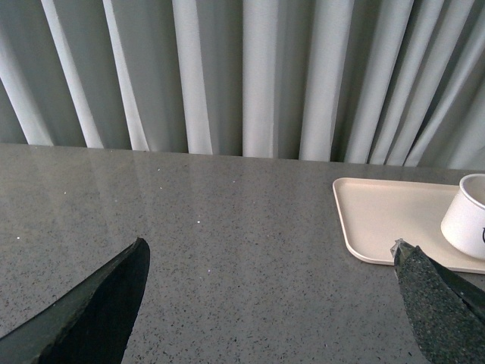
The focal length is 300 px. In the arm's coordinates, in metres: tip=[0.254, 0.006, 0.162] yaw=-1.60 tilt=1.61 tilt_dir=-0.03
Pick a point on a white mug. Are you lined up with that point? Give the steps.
White mug: at (469, 220)
Spot straight below the gripper: below the picture
Error right in the picture ≈ 0.283 m
Error up in the picture ≈ 0.236 m
Picture right, in the arm's axes = (cos(yaw), sin(yaw)) = (cos(-1.60), sin(-1.60)) = (-0.029, -1.000)
Picture up, in the arm's axes = (-sin(yaw), cos(yaw)) = (1.000, -0.029)
Move = error right × picture right + error up × picture up = 0.283 × (-0.029, -1.000) + 0.236 × (1.000, -0.029) = (0.228, -0.290) m
New position = tip + move = (0.254, 0.006) + (0.228, -0.290) = (0.482, -0.284) m
Distance to move = √(0.228² + (-0.290)²) = 0.369 m
Lined up (within 0.02 m)? 0.369 ≥ 0.02, so no
